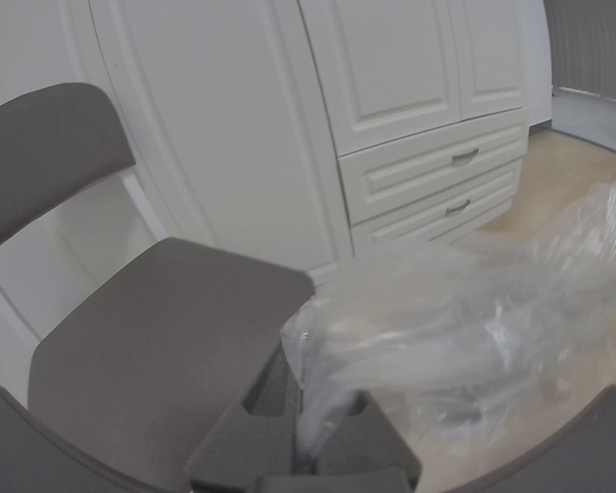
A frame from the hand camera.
- The surface at (152, 397) is how far from the camera in mm?
- It's about 148 mm away.
- Need the closer of the surface at (143, 354) and the surface at (192, 26) to the camera.
- The surface at (143, 354).
- What's the z-distance of the surface at (143, 37) from the camera in mm?
- The surface at (143, 37) sits about 241 mm away.
- What's the range from the camera to the surface at (156, 202) in mm?
- Looks like 433 mm.
- From where this photo was taken, how far away is the surface at (356, 13) in mm?
- Roughly 303 mm from the viewpoint.
- What's the camera depth reading for the surface at (124, 144) in mm?
- About 312 mm from the camera.
- Could you tell me how far apart the surface at (152, 397) and the surface at (356, 13) really are in mm?
- Around 660 mm, point to point.
